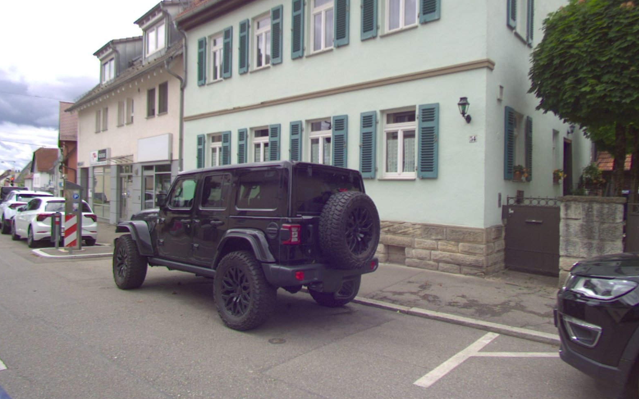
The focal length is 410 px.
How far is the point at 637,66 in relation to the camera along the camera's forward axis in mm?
6227

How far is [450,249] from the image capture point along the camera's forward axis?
25.0 feet

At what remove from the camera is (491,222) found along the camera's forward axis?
24.3 ft

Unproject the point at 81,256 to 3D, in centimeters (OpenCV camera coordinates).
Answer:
(-579, 135, 989)

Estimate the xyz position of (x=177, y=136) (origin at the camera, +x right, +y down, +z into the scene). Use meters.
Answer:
(-4.96, -2.13, 14.16)

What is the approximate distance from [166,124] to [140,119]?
97.6 inches

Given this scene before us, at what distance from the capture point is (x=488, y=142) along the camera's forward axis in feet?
23.8

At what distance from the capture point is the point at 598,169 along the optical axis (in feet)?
44.3

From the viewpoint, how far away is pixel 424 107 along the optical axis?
7.88 meters

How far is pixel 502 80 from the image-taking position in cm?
777

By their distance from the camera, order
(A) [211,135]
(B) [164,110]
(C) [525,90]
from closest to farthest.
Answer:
1. (C) [525,90]
2. (A) [211,135]
3. (B) [164,110]

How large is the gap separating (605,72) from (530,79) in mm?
2769

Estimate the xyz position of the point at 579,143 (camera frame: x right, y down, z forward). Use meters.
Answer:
(8.59, -1.81, 13.64)

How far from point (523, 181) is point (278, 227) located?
257 inches

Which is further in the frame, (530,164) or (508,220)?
(530,164)

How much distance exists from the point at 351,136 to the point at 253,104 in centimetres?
359

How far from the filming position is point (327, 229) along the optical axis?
441 cm

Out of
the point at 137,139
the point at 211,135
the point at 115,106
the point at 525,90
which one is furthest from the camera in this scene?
the point at 115,106

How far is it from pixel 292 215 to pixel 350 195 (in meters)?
0.67

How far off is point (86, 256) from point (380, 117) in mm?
7708

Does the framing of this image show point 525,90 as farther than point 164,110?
No

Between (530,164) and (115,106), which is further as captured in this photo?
(115,106)

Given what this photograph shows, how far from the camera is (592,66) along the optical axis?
659 cm
